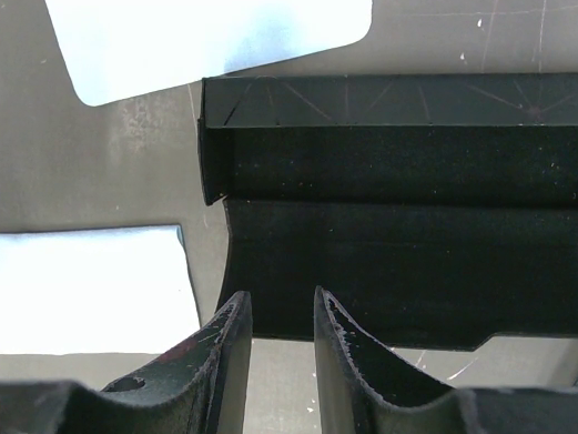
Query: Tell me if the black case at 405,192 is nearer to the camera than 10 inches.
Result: Yes
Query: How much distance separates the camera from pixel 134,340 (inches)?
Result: About 9.3 inches
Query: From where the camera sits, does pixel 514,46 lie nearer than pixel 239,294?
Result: No
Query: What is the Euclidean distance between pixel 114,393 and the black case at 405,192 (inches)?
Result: About 6.1 inches
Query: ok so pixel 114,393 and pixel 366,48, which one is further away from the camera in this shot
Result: Pixel 366,48
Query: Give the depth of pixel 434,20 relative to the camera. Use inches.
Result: About 7.0 inches
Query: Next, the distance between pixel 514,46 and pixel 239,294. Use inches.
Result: About 5.7 inches
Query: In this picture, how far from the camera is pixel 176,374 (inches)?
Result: About 3.1 inches
